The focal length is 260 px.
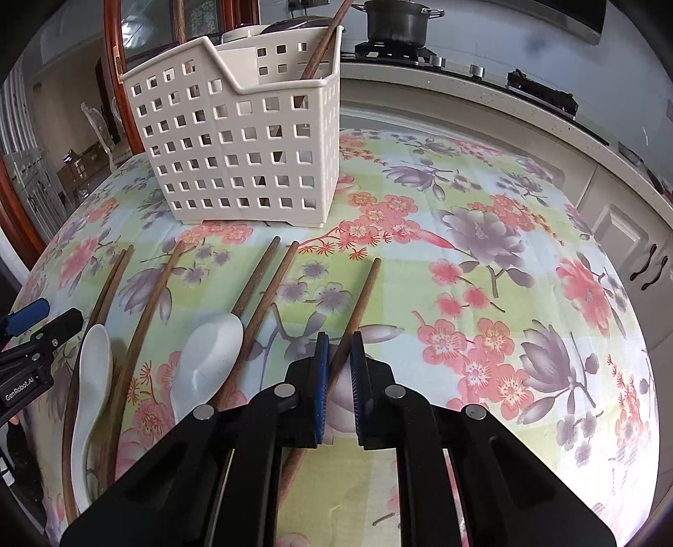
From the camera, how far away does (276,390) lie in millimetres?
74

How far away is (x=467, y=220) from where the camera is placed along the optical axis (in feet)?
0.67

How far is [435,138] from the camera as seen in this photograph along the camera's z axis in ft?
1.11

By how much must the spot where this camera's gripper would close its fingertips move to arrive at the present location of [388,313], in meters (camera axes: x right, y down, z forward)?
(0.027, -0.016, 0.018)

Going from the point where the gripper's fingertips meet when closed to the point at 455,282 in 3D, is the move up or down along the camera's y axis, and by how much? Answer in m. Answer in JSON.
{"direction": "up", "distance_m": 0.034}

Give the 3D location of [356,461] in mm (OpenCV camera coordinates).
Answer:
(8, 83, 96)

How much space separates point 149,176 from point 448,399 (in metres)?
0.44

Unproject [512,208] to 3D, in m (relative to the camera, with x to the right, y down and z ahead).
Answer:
(0.183, -0.073, 0.222)

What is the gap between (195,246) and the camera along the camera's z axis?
7.31 inches

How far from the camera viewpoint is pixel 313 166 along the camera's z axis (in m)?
0.15

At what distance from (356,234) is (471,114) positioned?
45.8 cm

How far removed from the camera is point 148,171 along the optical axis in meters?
0.31

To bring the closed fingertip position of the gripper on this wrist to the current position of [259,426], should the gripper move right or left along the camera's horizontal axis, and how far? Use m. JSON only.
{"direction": "left", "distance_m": 0.022}

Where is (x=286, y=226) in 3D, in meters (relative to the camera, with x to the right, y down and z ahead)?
(-0.040, -0.040, 0.197)

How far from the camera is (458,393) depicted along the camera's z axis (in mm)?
115

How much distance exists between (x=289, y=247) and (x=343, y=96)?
56.5cm

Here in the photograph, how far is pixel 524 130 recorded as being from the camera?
0.36 metres

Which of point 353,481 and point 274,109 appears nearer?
point 353,481

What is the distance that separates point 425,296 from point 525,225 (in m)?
0.15

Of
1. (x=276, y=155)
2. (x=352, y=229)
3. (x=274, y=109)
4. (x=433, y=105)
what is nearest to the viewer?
(x=274, y=109)

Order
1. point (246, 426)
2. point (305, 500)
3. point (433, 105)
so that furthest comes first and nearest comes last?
1. point (433, 105)
2. point (305, 500)
3. point (246, 426)

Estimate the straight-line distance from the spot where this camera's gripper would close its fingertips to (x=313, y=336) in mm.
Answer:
17

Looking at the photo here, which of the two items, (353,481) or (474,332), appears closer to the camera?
(353,481)

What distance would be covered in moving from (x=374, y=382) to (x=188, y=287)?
0.14m

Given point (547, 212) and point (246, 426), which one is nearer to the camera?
point (246, 426)

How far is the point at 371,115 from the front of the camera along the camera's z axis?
0.55 m

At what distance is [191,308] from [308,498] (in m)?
0.13
